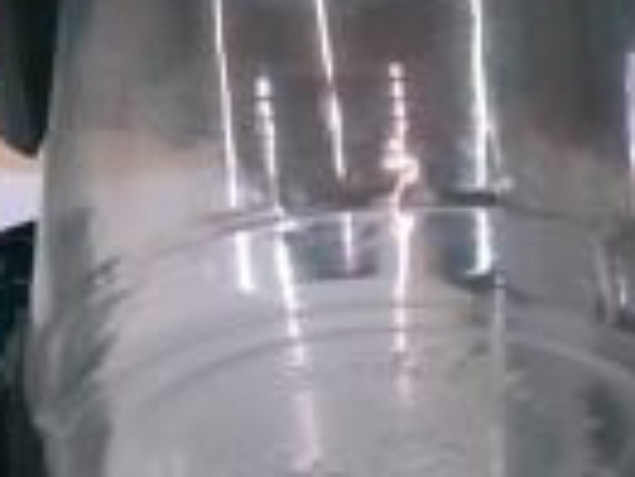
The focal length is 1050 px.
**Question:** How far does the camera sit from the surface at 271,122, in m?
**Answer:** 0.077

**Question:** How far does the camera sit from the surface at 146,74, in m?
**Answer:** 0.081

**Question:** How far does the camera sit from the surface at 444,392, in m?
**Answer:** 0.078

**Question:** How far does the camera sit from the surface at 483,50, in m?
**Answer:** 0.079

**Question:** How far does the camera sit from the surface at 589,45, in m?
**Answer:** 0.081

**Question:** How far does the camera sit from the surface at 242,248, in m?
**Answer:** 0.076

